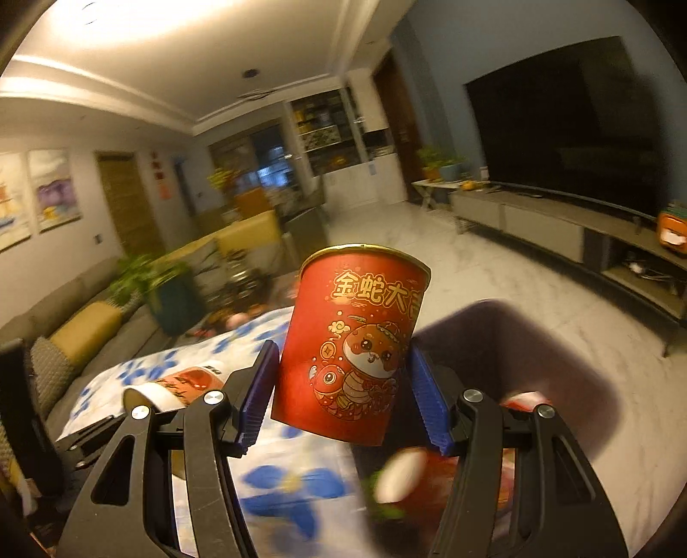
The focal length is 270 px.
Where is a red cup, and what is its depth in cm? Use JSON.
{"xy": [359, 301], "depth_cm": 10.0}
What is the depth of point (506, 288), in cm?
125.8
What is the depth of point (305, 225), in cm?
209.6
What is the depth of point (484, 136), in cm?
158.9
